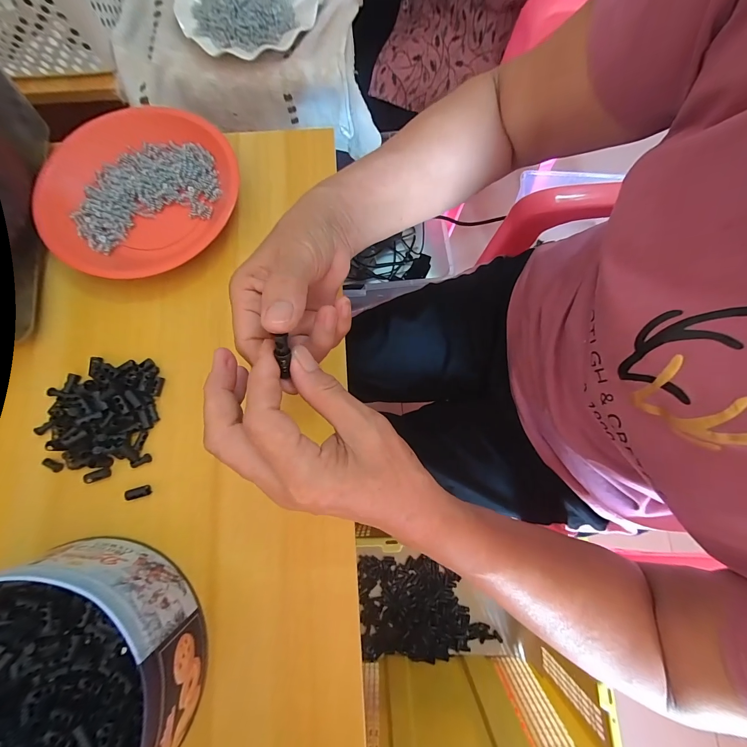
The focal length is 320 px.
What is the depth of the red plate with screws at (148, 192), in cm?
33.5
